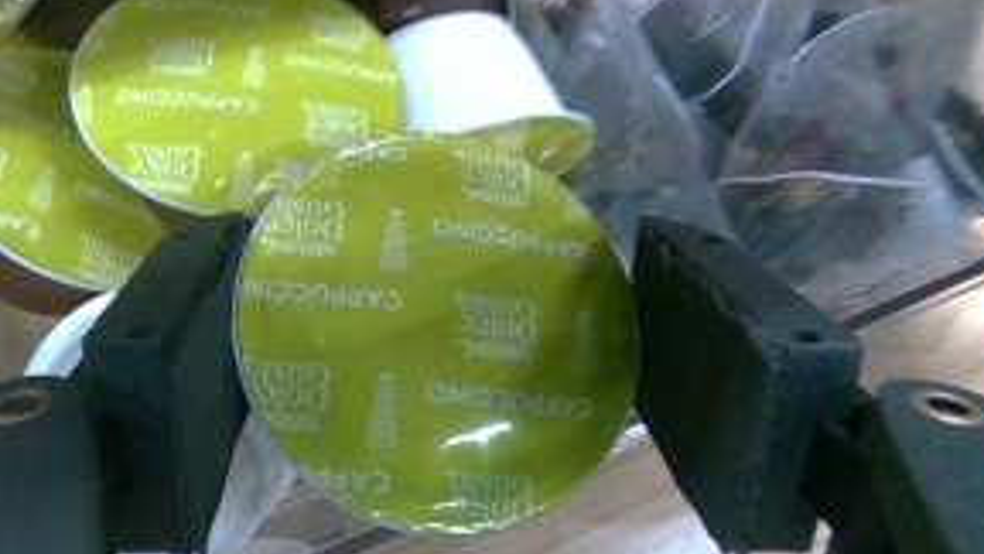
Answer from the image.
Hey, how wide's the green coffee pod seen at x=439, y=333? No need to be exact. Tell me briefly.
Answer: About 0.05 m.
